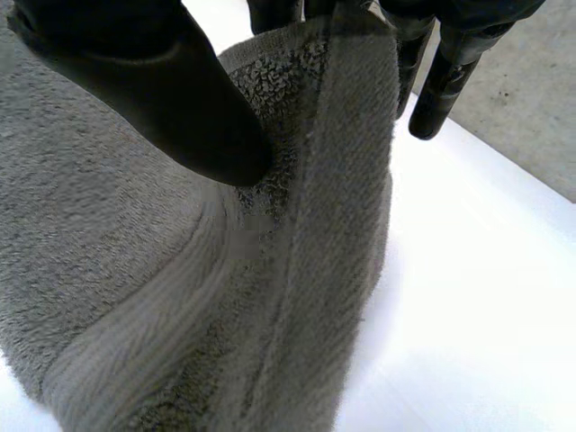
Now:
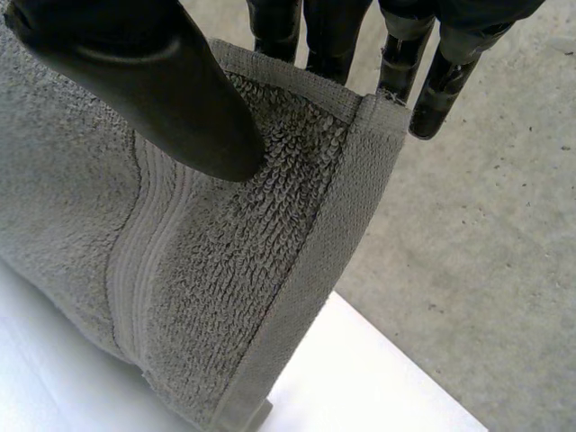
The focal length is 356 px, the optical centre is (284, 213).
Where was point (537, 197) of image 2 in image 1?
out of view
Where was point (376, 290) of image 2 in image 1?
[559, 142]
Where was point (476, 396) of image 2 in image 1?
out of view
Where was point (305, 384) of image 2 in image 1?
[480, 244]
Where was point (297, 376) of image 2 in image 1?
[469, 235]
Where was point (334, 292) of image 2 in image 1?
[495, 150]
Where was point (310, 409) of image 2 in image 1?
[490, 270]
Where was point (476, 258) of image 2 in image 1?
out of view
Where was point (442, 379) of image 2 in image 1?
out of view
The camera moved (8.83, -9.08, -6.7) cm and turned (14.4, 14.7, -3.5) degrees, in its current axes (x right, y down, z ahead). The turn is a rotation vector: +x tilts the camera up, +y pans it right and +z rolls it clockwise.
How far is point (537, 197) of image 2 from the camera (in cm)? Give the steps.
Match in image 1: out of view, so can't triangulate
Depth by eye ≈ 57.4 cm
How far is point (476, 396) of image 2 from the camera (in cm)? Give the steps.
Match in image 1: out of view, so can't triangulate
Depth by eye ≈ 62.4 cm
